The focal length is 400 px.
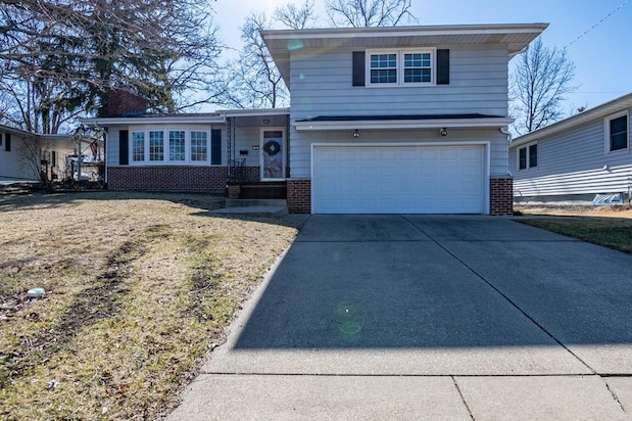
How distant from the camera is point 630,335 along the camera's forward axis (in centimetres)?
342

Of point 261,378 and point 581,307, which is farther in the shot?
point 581,307

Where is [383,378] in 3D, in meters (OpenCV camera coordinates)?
(0.47, 1.18, 2.83)

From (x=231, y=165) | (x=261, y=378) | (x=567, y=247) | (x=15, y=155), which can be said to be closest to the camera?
(x=261, y=378)

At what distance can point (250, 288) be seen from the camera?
4673 mm

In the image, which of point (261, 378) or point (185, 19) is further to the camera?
point (185, 19)

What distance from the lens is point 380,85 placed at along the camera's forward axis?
1202 centimetres

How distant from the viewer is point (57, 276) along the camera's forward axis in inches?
183

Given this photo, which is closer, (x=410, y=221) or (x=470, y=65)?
(x=410, y=221)

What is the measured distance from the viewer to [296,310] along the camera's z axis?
4094 millimetres

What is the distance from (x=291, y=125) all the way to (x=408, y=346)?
9.50m

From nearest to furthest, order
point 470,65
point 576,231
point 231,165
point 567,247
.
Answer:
1. point 567,247
2. point 576,231
3. point 470,65
4. point 231,165

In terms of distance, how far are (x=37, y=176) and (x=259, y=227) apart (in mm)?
22390

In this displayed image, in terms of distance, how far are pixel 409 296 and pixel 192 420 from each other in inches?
107

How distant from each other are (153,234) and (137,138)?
38.0 feet

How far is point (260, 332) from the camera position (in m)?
3.58

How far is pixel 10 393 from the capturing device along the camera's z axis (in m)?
2.51

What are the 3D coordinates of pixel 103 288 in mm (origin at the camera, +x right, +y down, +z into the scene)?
(-2267, 833, 4319)

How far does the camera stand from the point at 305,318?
3.89 meters

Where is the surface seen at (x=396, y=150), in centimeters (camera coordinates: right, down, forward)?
(235, -174, 1169)

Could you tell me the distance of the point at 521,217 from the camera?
1106 centimetres

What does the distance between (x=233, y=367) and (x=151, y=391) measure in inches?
23.2

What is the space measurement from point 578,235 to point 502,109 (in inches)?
213
